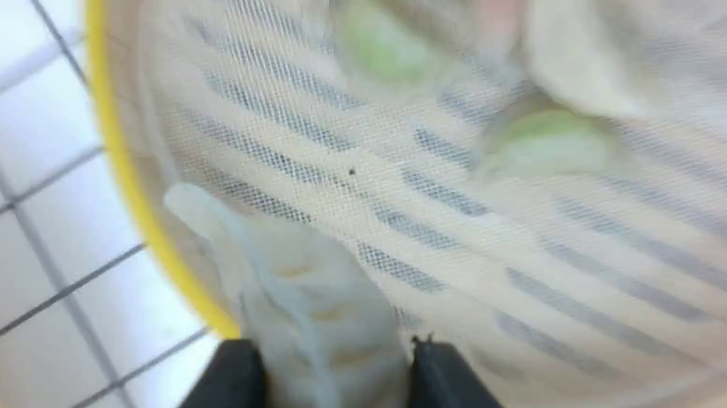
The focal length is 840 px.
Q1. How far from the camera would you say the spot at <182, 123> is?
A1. 27.5cm

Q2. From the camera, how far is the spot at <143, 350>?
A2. 29.9cm

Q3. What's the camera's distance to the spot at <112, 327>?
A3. 29.9cm

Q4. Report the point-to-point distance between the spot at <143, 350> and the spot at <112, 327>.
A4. 1.4cm

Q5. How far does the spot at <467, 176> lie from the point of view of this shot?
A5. 27.8cm

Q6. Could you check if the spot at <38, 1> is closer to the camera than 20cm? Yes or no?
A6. no

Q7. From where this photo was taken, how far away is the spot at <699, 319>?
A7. 26.7cm

